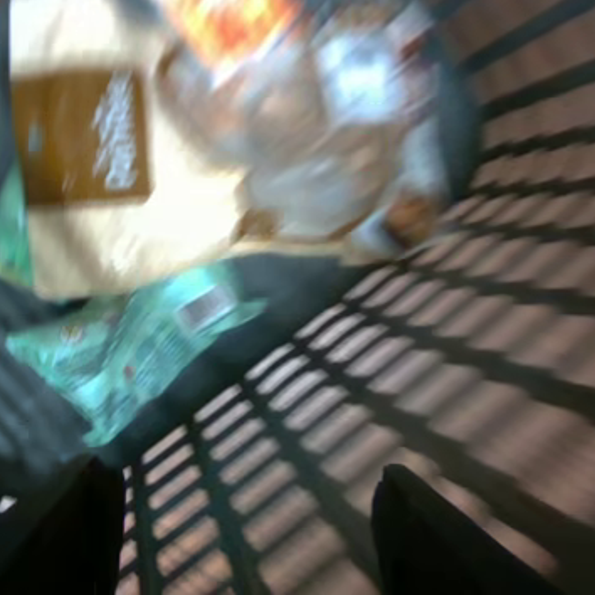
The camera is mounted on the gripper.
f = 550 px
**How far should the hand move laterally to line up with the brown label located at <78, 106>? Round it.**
Left 8 centimeters

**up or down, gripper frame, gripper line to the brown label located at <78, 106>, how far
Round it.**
Up 4 centimeters

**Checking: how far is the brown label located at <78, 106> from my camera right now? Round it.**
26 centimeters

